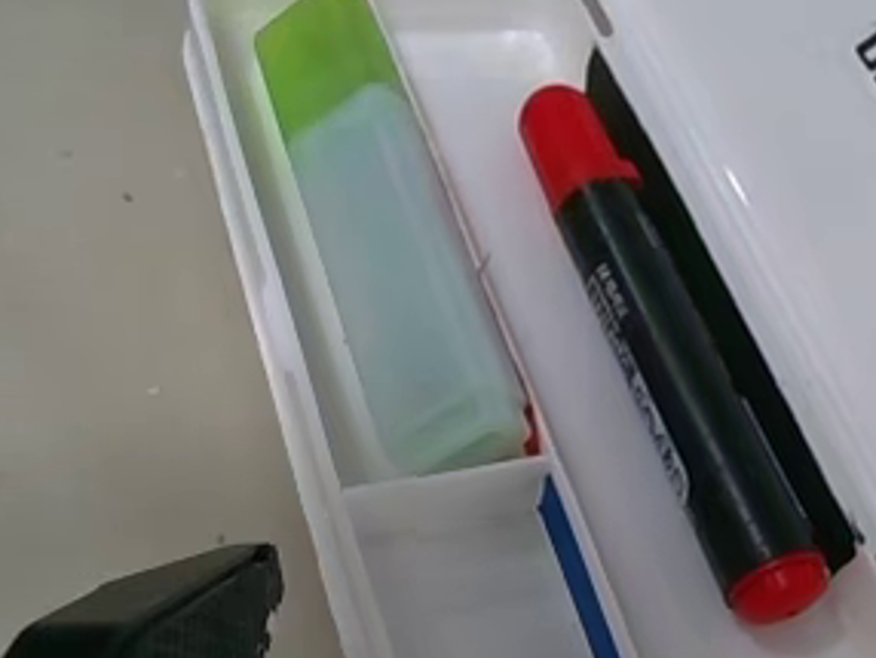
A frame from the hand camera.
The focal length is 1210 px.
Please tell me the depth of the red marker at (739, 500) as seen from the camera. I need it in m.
0.197m.
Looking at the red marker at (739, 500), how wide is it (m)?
0.016m.
